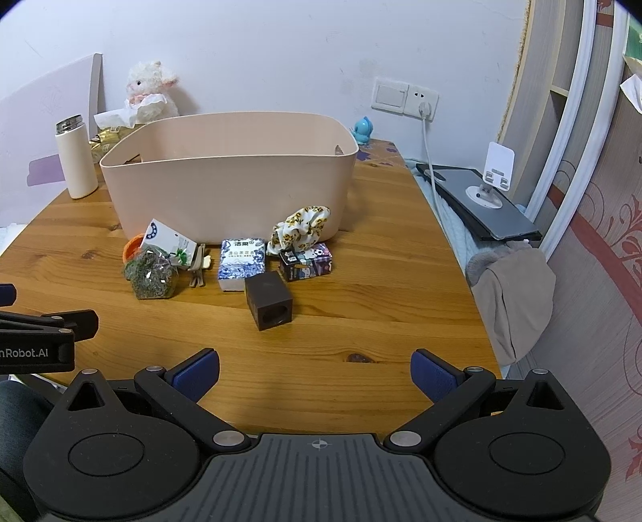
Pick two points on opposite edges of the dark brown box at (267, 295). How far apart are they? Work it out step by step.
True size ≈ 5.0 cm
Edges: (261, 273), (277, 325)
Size in pixels = √((277 − 261)² + (325 − 273)²) = 54 px
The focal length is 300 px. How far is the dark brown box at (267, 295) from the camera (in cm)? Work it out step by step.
Distance = focal length × true size ÷ size in pixels = 300 × 5.0 ÷ 54 = 27.8 cm
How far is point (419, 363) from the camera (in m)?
0.121
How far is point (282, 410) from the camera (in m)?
0.212
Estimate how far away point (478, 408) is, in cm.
7.3
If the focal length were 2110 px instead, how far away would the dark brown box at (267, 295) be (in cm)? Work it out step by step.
Distance = focal length × true size ÷ size in pixels = 2110 × 5.0 ÷ 54 = 195.4 cm
